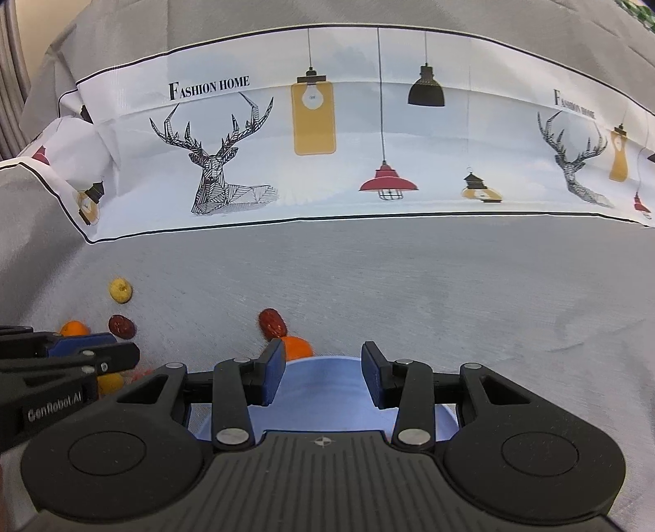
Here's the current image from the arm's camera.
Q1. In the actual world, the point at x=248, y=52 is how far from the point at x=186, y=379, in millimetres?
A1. Around 453 mm.

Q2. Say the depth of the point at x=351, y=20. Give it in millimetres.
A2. It's 335 mm away.

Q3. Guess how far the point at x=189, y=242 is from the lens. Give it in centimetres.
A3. I'd say 36.1 cm.

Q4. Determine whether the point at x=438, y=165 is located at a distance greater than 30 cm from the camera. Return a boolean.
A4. true

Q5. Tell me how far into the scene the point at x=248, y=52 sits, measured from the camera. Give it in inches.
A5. The camera is 14.3 in from the point at x=248, y=52.

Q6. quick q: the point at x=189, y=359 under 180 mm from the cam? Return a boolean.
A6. false

